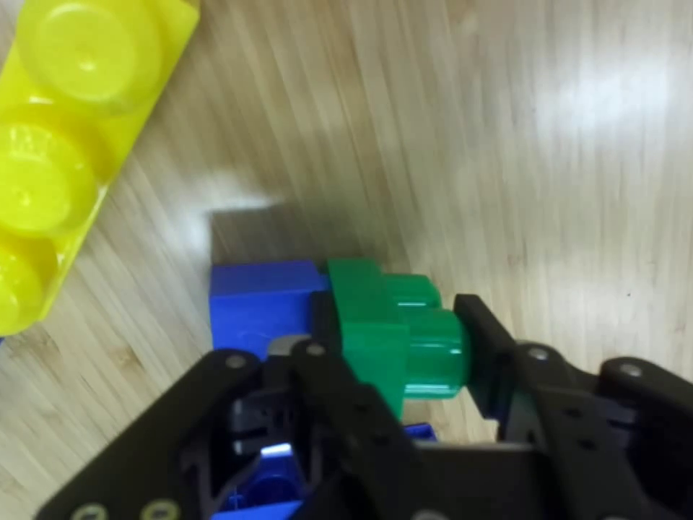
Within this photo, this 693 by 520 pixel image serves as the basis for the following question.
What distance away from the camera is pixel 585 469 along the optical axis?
8.3 cm

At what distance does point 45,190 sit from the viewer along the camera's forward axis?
0.391ft

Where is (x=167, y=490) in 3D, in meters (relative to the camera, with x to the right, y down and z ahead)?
(-0.028, 0.036, 0.080)

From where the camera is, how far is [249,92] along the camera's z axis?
0.523ft

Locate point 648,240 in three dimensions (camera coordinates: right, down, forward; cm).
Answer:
(12.0, -0.8, 22.1)

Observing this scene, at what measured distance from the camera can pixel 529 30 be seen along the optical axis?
0.548 ft

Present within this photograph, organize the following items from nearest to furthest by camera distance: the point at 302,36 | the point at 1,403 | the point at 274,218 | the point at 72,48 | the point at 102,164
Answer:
the point at 72,48 < the point at 102,164 < the point at 302,36 < the point at 274,218 < the point at 1,403

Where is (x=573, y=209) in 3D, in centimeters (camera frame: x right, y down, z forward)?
(8.5, -1.9, 20.6)

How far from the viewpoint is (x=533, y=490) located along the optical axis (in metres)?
0.088

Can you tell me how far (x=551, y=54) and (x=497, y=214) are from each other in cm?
5.6

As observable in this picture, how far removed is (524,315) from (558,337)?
24 millimetres

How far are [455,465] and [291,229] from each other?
112mm

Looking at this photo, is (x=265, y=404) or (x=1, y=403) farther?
(x=1, y=403)

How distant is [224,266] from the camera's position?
18.6 cm

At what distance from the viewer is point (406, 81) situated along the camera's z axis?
16.7 cm

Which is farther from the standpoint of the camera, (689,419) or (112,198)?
(112,198)

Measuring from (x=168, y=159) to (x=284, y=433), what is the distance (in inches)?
3.73

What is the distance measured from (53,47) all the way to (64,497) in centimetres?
8.2

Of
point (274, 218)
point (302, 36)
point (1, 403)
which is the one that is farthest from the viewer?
point (1, 403)

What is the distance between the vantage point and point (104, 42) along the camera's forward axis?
0.333 feet

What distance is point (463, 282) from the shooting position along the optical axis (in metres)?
0.214

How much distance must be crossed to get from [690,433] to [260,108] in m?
0.135
